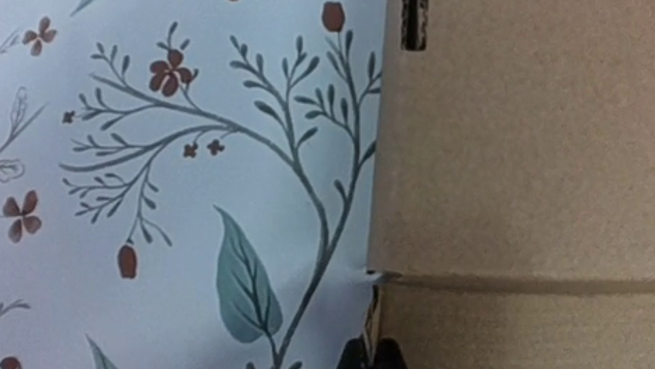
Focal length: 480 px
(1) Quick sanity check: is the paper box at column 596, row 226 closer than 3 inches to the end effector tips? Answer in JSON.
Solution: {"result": true}
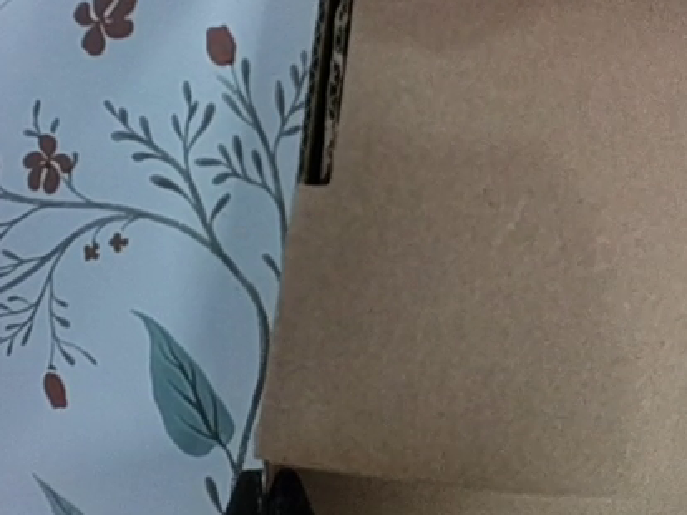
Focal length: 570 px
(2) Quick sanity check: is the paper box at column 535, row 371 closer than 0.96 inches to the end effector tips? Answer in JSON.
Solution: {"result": false}
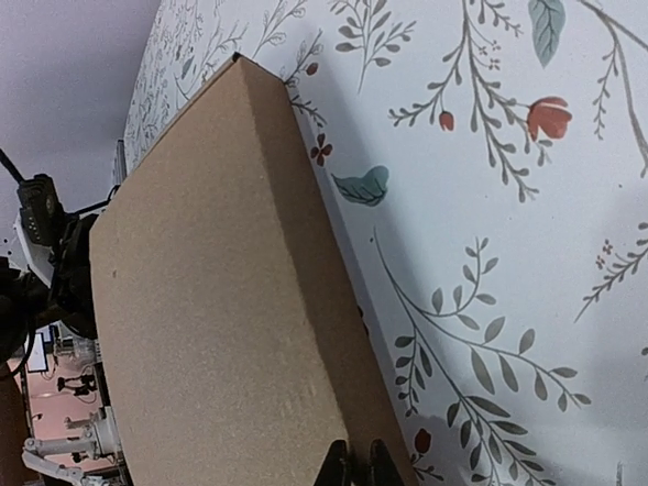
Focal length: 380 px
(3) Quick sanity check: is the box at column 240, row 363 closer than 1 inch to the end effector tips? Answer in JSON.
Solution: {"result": false}
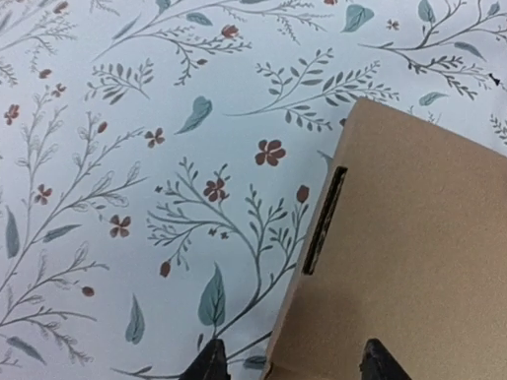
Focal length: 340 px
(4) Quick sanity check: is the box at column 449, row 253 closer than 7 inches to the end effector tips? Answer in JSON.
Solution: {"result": true}
